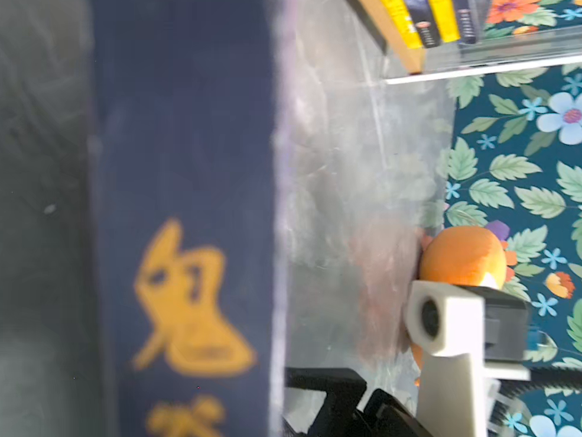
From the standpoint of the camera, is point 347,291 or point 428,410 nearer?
point 428,410

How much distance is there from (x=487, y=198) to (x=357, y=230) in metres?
0.52

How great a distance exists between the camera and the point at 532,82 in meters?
0.82

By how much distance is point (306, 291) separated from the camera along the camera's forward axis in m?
0.31

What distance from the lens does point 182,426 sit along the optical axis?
5.3 centimetres

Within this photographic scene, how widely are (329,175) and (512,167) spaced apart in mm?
605

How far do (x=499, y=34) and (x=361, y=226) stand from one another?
1.972 feet

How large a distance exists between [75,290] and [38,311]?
0.01m

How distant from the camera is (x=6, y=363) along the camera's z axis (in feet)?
0.39

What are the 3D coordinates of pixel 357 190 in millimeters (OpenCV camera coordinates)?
(57, -26, 391)

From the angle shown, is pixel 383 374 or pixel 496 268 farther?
pixel 496 268

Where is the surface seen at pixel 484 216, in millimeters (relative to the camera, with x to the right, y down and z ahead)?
(342, -7, 825)

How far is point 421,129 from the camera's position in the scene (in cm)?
59.6

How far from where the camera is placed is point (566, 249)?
76.8cm

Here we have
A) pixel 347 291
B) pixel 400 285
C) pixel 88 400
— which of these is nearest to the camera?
pixel 88 400

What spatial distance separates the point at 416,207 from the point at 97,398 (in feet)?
1.74

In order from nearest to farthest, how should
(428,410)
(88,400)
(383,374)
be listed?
(88,400) → (428,410) → (383,374)

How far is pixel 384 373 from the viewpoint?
0.53 meters

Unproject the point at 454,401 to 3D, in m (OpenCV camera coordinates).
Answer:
(0.077, 0.084, 0.224)

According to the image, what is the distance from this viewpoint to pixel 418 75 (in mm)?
411

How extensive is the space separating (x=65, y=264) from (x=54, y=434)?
2.41 inches

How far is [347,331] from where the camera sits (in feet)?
1.30

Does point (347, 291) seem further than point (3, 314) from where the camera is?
Yes
